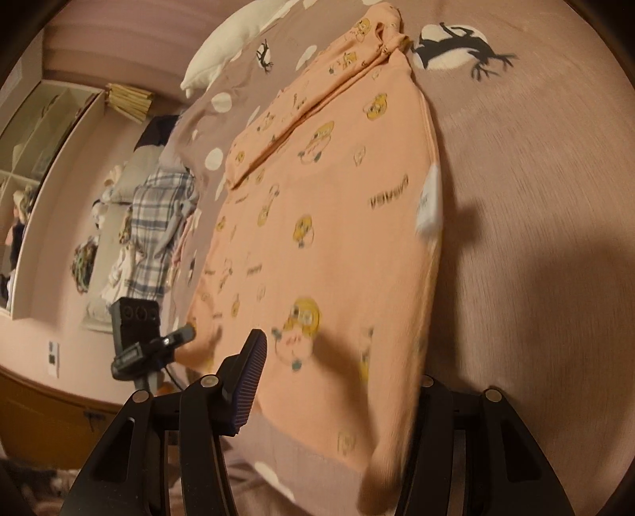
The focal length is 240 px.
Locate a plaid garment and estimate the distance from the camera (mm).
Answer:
(159, 222), 873 mm

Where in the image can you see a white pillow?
(238,44)

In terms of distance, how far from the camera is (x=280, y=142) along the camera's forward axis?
27.3 cm

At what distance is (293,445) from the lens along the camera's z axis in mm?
128

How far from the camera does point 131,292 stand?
801mm

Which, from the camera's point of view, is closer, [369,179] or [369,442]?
[369,442]

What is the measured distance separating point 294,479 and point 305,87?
1.358ft

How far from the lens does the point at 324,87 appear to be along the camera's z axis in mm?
214

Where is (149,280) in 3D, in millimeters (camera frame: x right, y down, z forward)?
(-687, 35, 832)

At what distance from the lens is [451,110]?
0.305ft

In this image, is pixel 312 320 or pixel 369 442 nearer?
pixel 369 442

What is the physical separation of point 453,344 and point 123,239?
1302 millimetres

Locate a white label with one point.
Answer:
(431,203)

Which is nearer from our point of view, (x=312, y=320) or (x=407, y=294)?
(x=407, y=294)

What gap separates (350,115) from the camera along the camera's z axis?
166 millimetres

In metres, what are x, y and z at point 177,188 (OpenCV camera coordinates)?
(-0.647, -0.388, 0.954)

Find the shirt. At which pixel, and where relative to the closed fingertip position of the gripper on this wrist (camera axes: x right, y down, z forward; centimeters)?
(330,238), offset (0.7, -5.7, 1.9)

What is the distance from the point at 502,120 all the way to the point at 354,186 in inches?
3.76

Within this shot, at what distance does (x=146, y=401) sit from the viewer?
61 millimetres

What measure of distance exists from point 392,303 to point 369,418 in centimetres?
5.3

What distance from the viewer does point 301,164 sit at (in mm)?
208
